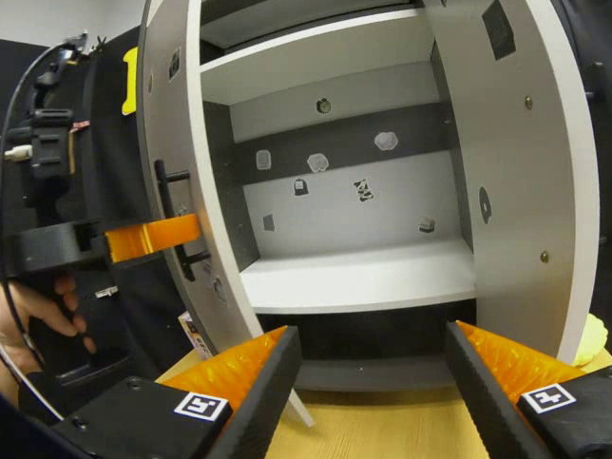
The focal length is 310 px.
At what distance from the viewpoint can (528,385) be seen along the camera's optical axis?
0.070 m

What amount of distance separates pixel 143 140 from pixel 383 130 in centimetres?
34.0

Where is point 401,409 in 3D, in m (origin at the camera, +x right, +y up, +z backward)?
(0.121, -0.309, -0.364)

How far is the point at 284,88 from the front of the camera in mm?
448

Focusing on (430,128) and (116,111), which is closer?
(430,128)

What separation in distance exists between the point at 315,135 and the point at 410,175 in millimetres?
164

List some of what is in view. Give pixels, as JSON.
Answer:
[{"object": "handle", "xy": [162, 181]}]

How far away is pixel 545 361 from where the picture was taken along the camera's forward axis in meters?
0.078

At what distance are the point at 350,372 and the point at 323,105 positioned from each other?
1.503 feet

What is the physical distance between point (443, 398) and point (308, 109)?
0.549 metres

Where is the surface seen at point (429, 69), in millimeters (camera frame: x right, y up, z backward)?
(180, 276, -377)

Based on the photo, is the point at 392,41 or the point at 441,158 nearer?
the point at 392,41

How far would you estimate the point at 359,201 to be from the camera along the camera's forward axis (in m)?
0.467

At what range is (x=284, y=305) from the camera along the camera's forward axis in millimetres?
351

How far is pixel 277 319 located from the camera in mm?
453

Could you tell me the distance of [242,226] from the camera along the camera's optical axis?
509 millimetres

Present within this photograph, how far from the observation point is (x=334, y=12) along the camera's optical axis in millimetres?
391
